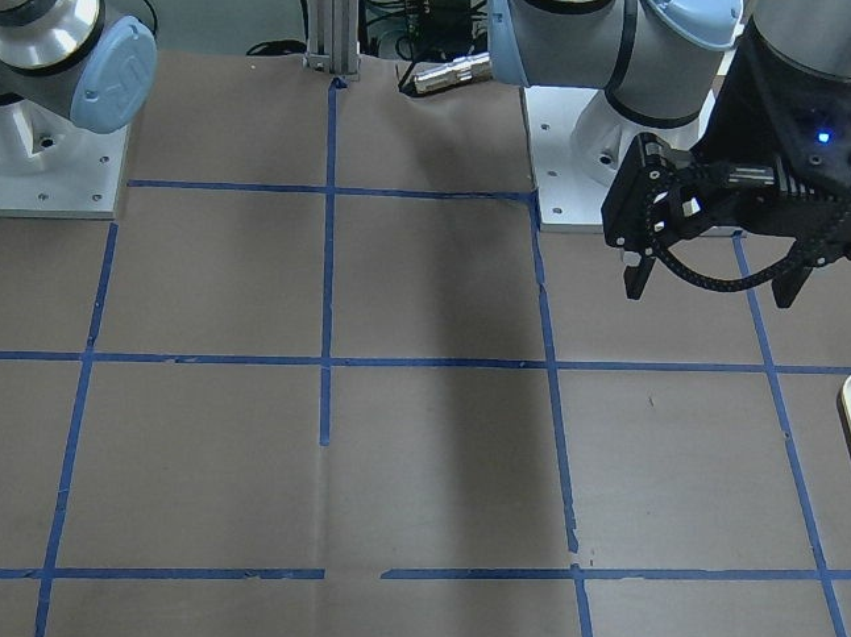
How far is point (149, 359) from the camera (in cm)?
96.2
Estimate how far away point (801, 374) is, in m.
0.990
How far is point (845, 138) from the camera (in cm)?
39.0
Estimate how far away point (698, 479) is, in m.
0.919
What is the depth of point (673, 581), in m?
0.867
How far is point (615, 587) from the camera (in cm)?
86.3
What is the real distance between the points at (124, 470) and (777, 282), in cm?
61.9
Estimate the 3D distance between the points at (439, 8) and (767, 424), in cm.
167.9
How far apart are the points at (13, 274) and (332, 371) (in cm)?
37.3
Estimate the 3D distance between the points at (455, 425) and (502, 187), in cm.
33.9
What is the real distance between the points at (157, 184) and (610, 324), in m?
0.552
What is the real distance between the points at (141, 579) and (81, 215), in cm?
45.4
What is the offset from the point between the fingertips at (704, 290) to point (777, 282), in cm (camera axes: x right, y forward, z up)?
4.4, -0.3, 0.4
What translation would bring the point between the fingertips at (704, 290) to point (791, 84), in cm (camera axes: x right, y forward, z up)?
-1.5, -15.9, 6.4
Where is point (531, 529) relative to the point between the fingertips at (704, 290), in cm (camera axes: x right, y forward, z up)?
-5.8, 32.3, -17.9
